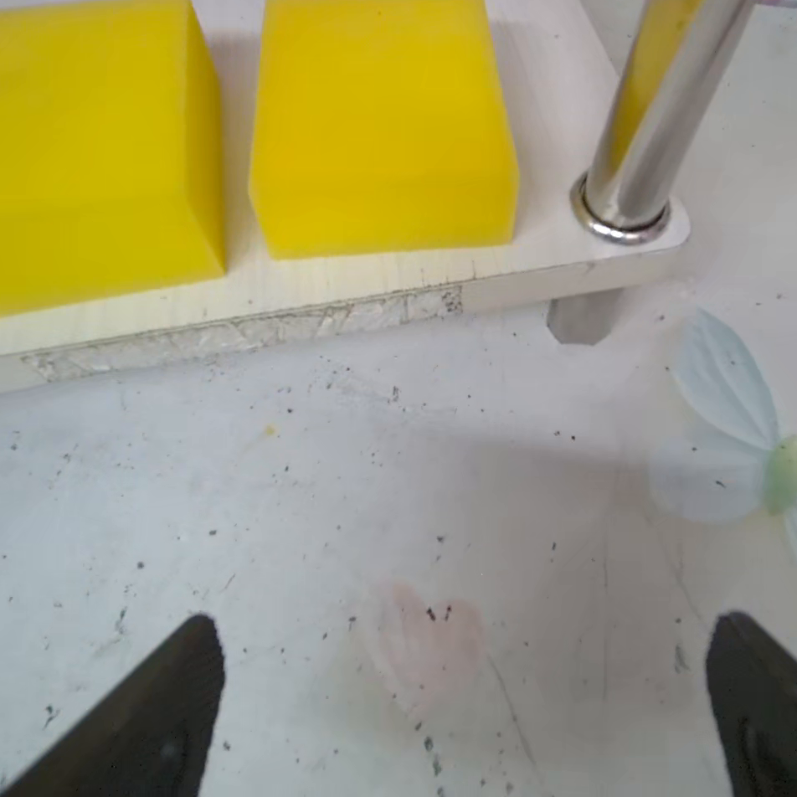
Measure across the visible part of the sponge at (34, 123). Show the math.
True size ≈ 8.6 cm
Endpoints: (21, 9), (55, 304)
Size in the image = √((55 - 21)² + (304 - 9)²) = 297 px
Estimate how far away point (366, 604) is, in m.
0.179
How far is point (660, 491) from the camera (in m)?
0.200
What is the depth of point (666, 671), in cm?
17.3
